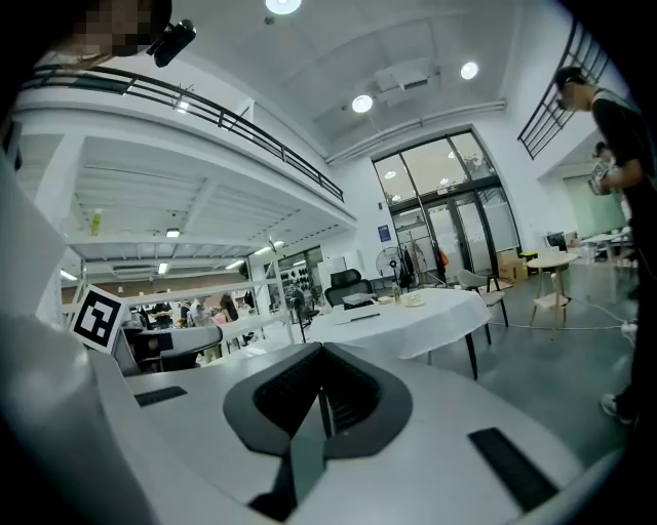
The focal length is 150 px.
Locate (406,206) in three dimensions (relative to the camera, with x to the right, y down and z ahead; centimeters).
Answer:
(231.9, -171.1, 396.6)

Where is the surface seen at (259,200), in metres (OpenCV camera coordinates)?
(-1.148, -1.166, 2.496)

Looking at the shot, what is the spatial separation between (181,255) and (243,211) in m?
1.662

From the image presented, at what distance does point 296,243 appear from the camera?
5.631 metres

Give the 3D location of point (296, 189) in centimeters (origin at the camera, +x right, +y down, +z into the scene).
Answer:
(-44.5, -121.7, 226.8)

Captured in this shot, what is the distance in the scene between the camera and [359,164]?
438.0cm

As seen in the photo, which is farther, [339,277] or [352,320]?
[339,277]

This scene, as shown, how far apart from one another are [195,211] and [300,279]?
4400mm

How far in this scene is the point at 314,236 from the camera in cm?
519.2

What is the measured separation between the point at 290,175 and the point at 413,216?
11.643 feet

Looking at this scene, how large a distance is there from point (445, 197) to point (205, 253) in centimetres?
537.0

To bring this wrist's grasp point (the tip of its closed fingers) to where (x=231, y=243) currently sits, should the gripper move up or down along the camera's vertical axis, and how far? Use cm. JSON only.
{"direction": "up", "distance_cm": 27.6}

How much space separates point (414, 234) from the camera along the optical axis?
3.946 meters

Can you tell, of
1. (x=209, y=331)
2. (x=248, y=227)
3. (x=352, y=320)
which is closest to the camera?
(x=209, y=331)

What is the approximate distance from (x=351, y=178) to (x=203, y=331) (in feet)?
17.545

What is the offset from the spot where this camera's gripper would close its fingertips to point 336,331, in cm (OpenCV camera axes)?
(7.6, 33.5, 77.6)

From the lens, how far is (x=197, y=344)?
0.474ft

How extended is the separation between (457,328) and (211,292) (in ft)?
5.722

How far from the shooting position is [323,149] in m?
4.067

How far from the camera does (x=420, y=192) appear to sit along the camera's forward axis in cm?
379.4

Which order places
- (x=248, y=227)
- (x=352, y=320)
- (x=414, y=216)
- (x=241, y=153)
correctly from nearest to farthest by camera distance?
1. (x=352, y=320)
2. (x=241, y=153)
3. (x=248, y=227)
4. (x=414, y=216)

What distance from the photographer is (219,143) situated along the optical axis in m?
1.191

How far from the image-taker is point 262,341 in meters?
1.850

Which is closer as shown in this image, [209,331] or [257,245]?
[209,331]

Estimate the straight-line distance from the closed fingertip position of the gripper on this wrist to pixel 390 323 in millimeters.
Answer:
828

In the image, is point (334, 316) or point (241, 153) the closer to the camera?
point (334, 316)

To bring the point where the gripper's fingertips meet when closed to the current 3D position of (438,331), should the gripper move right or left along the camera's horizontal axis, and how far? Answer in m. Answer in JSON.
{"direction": "right", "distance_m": 0.628}
